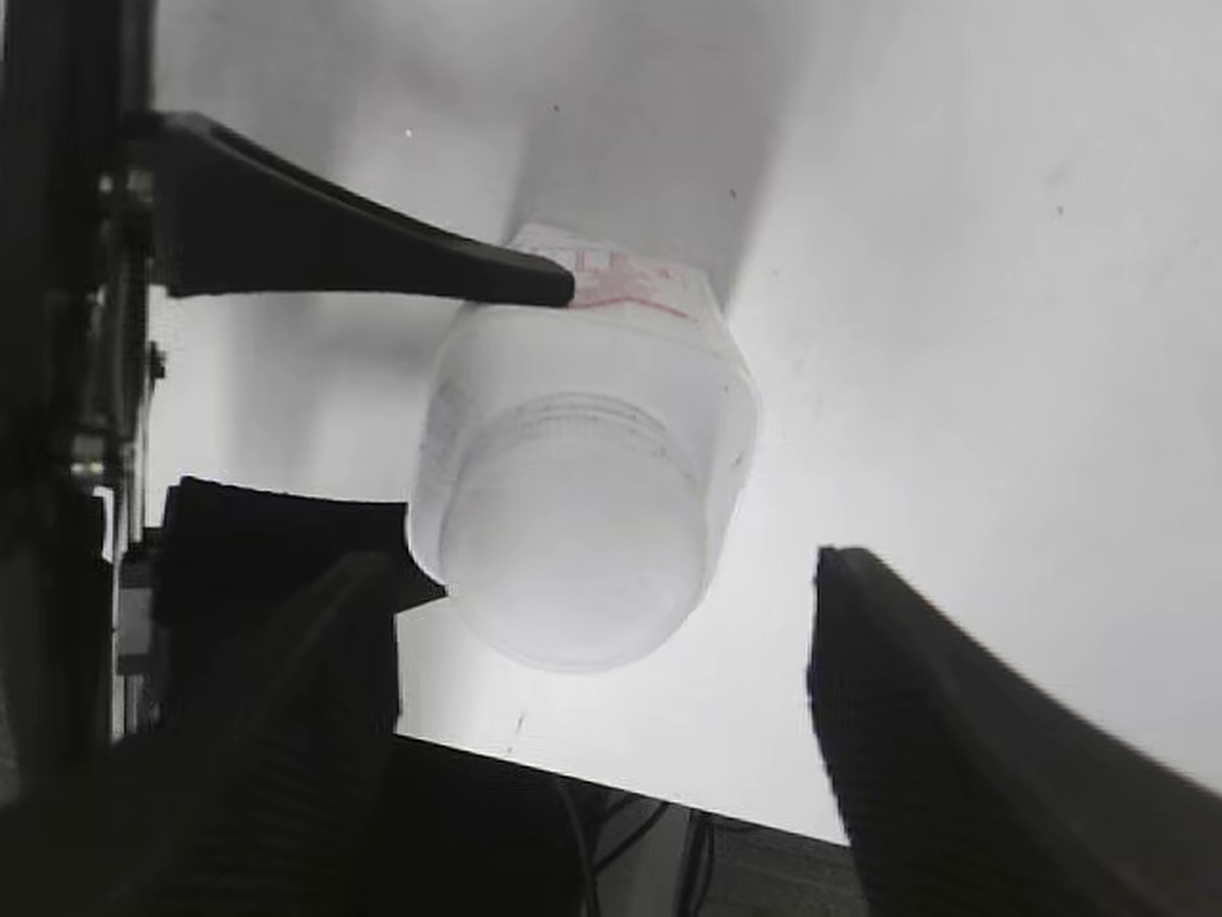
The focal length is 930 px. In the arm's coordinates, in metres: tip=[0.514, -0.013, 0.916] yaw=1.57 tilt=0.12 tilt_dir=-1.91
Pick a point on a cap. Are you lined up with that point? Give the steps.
Cap: at (569, 554)
Where the gripper would land: (613, 574)
Offset right in the image ≈ -0.006 m
Offset up in the image ≈ 0.003 m
Image right, in the arm's axes = (cos(yaw), sin(yaw)) = (cos(1.57), sin(1.57)) = (0.001, 1.000)
Image up, in the arm's axes = (-sin(yaw), cos(yaw)) = (-1.000, 0.001)
Move = offset right * image right + offset up * image up = -0.006 * (0.001, 1.000) + 0.003 * (-1.000, 0.001) = (-0.003, -0.006) m
Target = tip + move = (0.514, -0.013) + (-0.003, -0.006) = (0.511, -0.019) m
Length of the move = sqrt((-0.003)^2 + (-0.006)^2) = 0.007 m
Lined up (within 0.02 m)? 0.007 < 0.02, so yes
